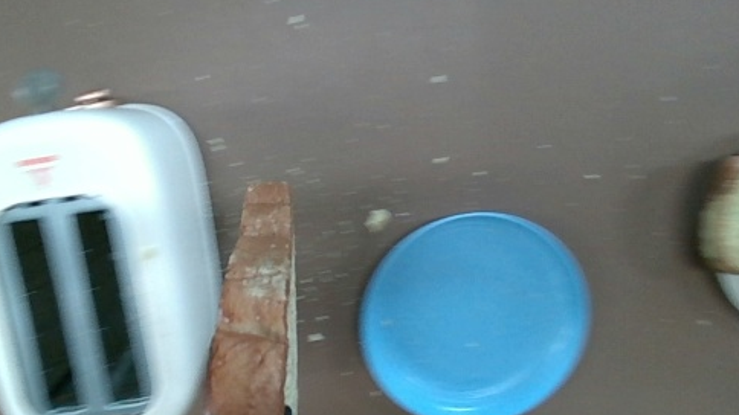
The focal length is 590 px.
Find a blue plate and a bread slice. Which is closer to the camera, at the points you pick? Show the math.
Blue plate: pixel (477, 307), depth ≈ 53.5 cm
Bread slice: pixel (738, 212), depth ≈ 47.7 cm
Depths: 47.7 < 53.5
Closer: bread slice
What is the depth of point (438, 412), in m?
0.538
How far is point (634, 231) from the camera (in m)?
0.530
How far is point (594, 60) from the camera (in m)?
0.503
